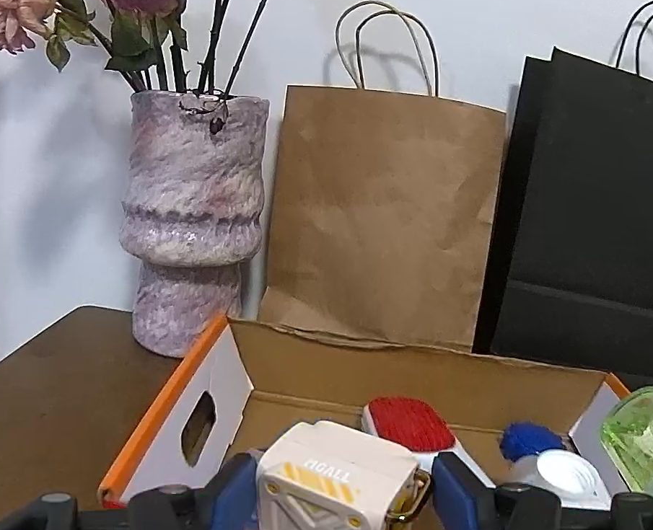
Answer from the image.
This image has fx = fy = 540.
1. Guess how far the spot at (338, 7) is from the lens.
A: 238 mm
B: 1060 mm
C: 503 mm
D: 2233 mm
C
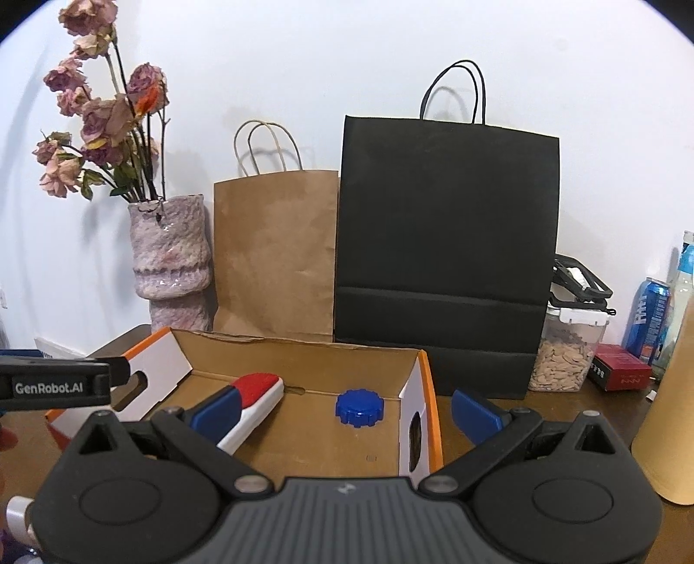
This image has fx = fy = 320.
2. Guess how far the spot at (242, 234) is from the lens.
A: 158 mm
B: 439 mm
C: 731 mm
D: 264 mm
B
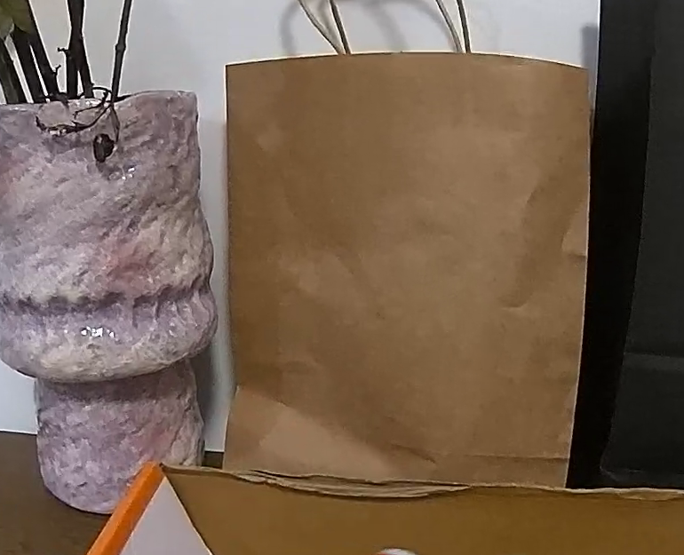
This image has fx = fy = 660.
3. Guess how far the spot at (202, 35) is from the lens.
A: 405 mm
B: 190 mm
A
